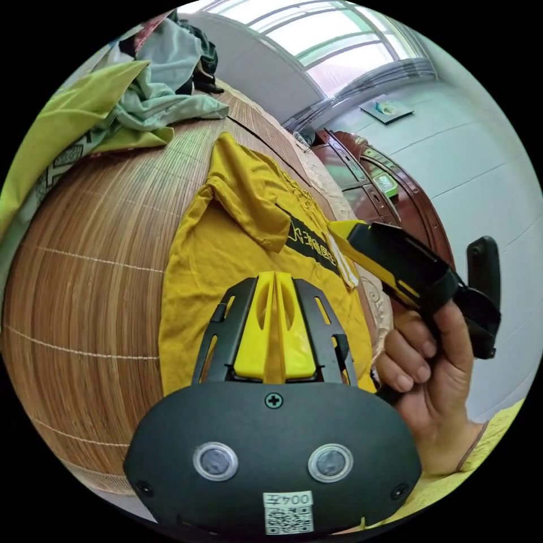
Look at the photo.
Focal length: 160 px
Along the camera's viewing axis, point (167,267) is 106 mm out.
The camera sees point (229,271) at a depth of 158 mm.
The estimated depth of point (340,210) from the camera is 804 mm.
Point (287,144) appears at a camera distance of 736 mm.
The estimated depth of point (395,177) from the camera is 819 mm.
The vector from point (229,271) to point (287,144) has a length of 964 mm.
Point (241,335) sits 75 mm from the camera.
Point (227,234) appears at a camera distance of 175 mm.
